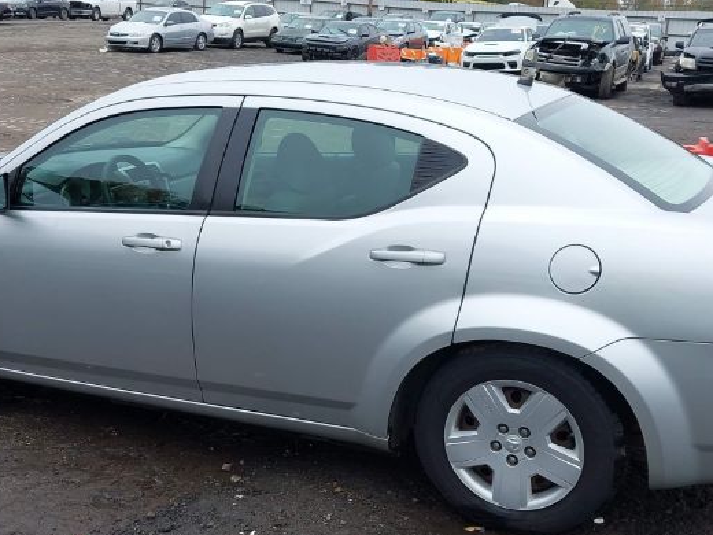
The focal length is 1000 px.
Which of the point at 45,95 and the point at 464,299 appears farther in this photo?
the point at 45,95

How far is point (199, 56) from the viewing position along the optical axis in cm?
3210

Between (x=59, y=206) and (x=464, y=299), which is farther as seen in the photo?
(x=59, y=206)

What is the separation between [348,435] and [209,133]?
4.48 feet

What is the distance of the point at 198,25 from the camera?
111 feet

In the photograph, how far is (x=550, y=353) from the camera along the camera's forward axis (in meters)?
3.50

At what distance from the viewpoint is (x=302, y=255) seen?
150 inches

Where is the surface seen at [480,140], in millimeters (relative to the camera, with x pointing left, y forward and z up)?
(-458, 3733, 466)

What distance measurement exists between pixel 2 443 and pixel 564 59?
19614 millimetres

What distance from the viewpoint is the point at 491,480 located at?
3703 millimetres

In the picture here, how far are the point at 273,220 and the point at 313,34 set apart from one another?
2838 centimetres

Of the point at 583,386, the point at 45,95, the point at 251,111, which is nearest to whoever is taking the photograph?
the point at 583,386

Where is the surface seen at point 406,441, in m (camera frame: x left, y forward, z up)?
(-0.22, 4.36, -0.76)

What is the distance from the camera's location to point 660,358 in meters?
3.34

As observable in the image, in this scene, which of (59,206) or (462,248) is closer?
(462,248)

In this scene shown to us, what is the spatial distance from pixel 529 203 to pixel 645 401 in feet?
2.60

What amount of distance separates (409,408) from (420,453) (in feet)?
0.59

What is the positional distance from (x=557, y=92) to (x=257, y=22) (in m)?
33.9

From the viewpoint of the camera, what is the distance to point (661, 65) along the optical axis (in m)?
36.5

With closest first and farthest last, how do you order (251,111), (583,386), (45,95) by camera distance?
(583,386) → (251,111) → (45,95)

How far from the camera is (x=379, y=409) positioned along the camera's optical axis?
3.78m

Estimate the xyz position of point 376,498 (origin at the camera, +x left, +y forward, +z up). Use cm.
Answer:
(-8, 399, -93)

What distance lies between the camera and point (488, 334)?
138 inches
